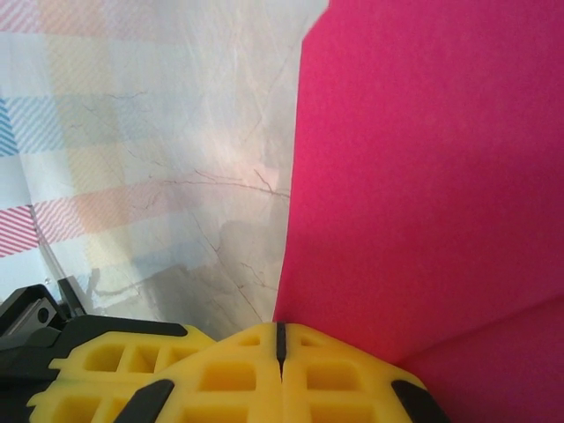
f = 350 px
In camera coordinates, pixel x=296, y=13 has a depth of 6.6 cm.
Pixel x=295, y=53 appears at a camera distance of 6.9 cm.
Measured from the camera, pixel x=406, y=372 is 6.5 cm away.
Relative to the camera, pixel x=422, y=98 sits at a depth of 5.1 cm.
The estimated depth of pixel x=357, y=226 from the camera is 6.5 cm.
